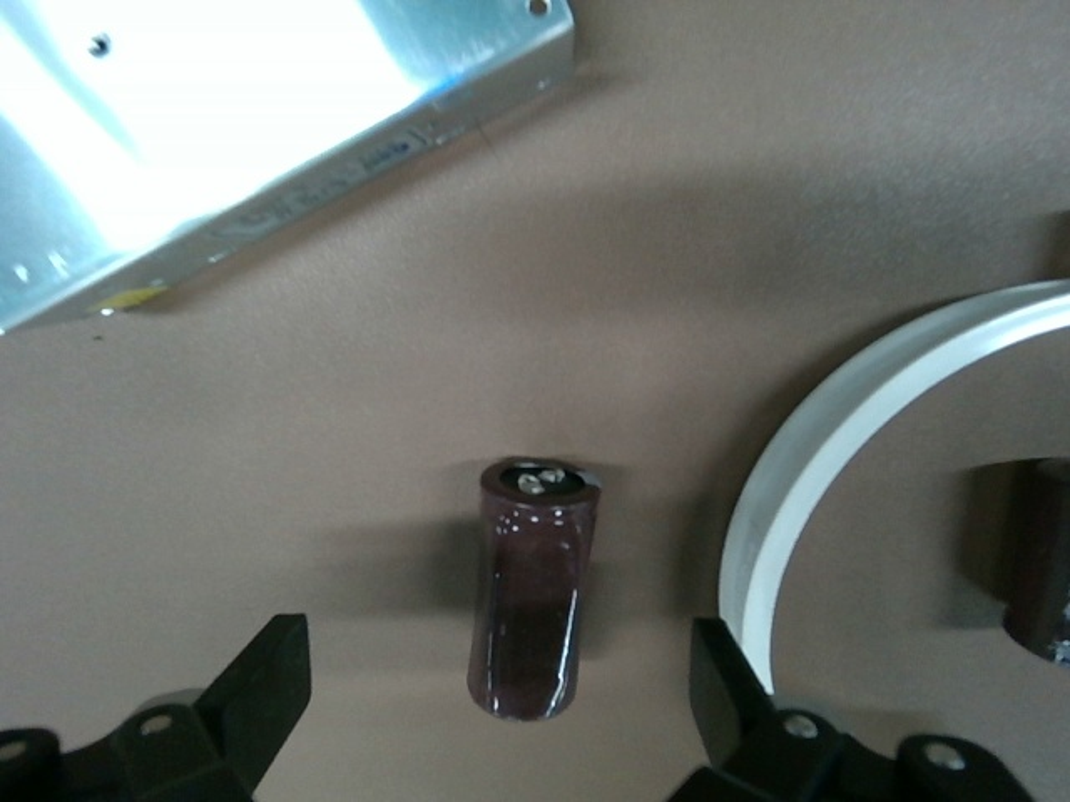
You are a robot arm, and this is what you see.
Operator: To reach the dark brown capacitor, which way would the silvery metal plate near (251,134) need to slide across the image, right or left?
A) right
B) left
Robot: A
Operator: Compared with 1 cm, is the dark brown capacitor wider?
A) No
B) Yes
Robot: B
Operator: Judging by the image, which way, down or up, should the silvery metal plate near (251,134) go to reach the dark brown capacitor?
A) down
B) up
Robot: A
